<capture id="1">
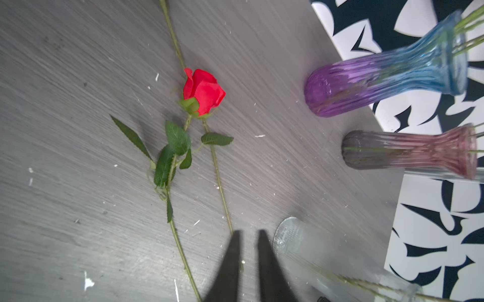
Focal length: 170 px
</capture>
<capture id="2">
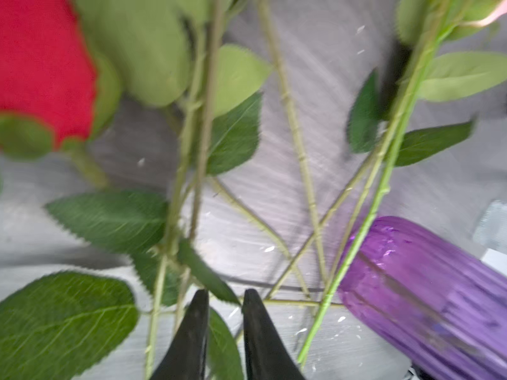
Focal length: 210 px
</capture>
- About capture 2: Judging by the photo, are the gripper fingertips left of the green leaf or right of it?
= left
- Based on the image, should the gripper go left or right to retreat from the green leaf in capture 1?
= right
